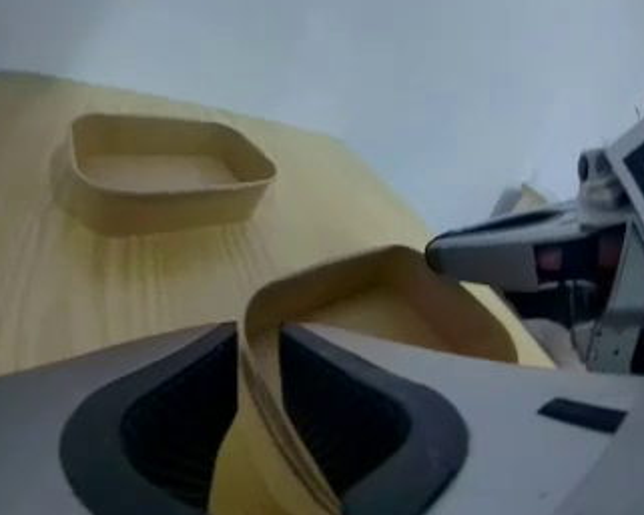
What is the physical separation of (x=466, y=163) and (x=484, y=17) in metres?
0.43

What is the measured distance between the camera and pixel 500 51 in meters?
0.63

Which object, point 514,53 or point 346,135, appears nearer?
point 346,135

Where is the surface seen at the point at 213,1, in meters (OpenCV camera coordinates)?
(-0.142, -0.353, 0.302)

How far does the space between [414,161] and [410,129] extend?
0.10m

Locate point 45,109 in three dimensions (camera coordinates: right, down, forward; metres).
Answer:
(-0.307, -0.147, 0.221)

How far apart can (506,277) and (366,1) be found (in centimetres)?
49.4

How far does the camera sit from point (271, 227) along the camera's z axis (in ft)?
0.91

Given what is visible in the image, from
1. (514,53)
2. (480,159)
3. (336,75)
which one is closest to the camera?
(336,75)

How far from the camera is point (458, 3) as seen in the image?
476mm

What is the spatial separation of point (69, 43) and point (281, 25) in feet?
1.06

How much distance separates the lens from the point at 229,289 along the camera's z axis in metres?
0.21

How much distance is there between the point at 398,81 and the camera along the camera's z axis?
1.808 ft

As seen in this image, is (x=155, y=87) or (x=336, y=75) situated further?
(x=336, y=75)

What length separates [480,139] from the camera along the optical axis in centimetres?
82.7

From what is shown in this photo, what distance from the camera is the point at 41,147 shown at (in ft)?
0.62

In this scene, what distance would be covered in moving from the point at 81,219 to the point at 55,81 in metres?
0.29

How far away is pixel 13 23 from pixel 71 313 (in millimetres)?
421

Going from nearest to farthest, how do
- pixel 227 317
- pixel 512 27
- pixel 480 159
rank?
pixel 227 317, pixel 512 27, pixel 480 159

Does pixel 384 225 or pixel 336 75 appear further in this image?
pixel 336 75

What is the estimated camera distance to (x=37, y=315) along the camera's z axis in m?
0.12

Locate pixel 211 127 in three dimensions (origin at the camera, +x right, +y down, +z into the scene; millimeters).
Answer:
(-112, -131, 274)

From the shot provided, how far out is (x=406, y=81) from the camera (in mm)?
561
